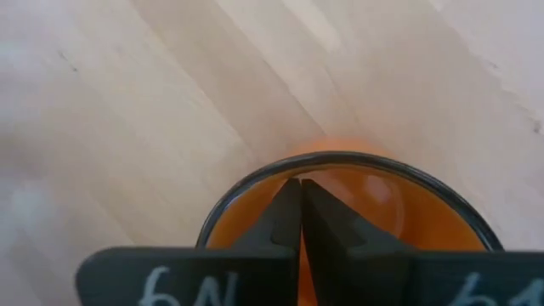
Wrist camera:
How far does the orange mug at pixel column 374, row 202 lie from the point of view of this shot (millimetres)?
180 mm, roughly.
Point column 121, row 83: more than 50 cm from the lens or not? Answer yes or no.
no
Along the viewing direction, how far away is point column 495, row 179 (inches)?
Its depth is about 6.6 in.
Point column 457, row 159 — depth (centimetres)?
The camera is 17.0 cm from point column 457, row 159.
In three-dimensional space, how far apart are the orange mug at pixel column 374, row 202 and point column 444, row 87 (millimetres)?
Estimated: 82 mm.
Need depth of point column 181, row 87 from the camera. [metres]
Its depth is about 0.203 m.
